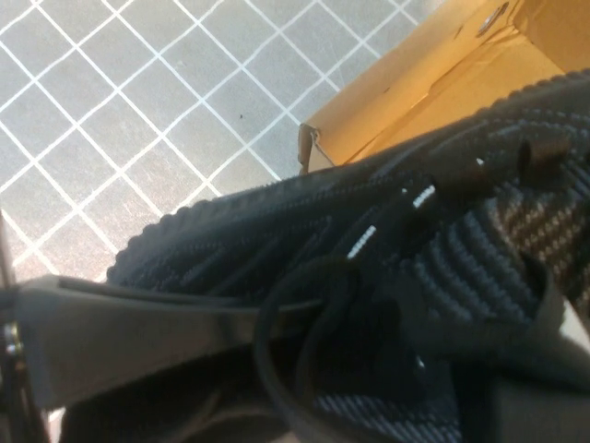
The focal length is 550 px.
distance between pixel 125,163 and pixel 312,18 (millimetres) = 176
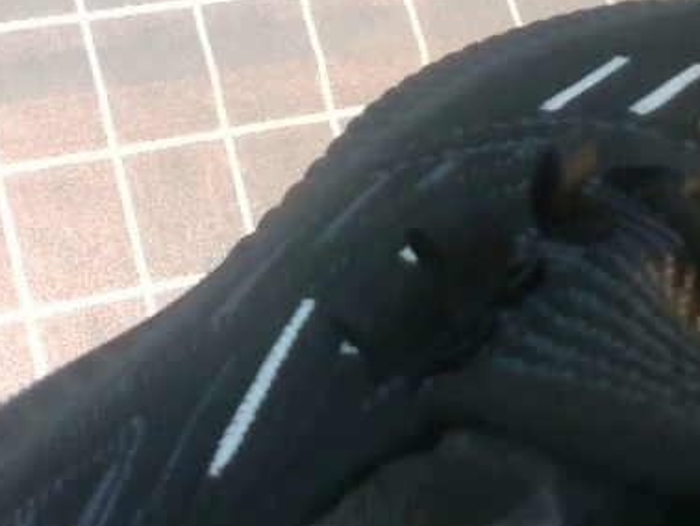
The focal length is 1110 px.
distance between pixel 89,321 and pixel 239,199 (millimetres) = 67
